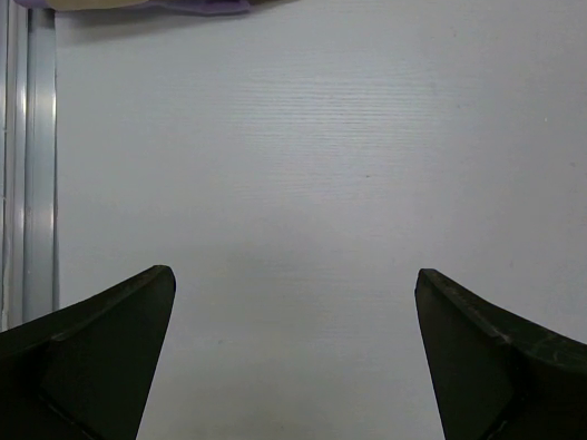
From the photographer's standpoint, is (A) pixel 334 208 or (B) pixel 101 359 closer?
(B) pixel 101 359

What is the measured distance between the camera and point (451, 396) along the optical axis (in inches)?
4.38

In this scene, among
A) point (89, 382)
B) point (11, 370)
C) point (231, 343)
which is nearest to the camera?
point (11, 370)

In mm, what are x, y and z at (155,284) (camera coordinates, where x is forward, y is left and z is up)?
(134, 42, -20)

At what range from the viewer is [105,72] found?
43.2 centimetres

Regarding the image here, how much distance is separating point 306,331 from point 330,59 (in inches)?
10.62

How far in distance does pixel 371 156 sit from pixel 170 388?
0.990 feet

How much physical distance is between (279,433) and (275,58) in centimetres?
37.1

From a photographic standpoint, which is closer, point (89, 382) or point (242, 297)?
point (89, 382)

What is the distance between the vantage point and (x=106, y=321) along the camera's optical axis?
10.4 cm

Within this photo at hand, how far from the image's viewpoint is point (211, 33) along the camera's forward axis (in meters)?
0.434

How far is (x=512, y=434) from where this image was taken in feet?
0.252

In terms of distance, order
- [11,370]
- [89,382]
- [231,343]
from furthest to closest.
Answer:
[231,343]
[89,382]
[11,370]

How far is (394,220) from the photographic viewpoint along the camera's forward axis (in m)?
0.432

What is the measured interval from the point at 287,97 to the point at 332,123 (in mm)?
51

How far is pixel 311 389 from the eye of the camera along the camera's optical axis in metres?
0.429

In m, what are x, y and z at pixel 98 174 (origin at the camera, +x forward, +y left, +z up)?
(0.431, 0.189, 0.044)

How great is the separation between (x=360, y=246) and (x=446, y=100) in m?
0.170

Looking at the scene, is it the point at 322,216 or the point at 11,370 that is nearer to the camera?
the point at 11,370

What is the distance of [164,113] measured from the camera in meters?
0.432

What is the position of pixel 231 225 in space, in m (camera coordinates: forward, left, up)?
(0.431, 0.061, -0.006)

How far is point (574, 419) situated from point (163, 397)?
1.413ft

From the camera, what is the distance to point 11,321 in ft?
1.475
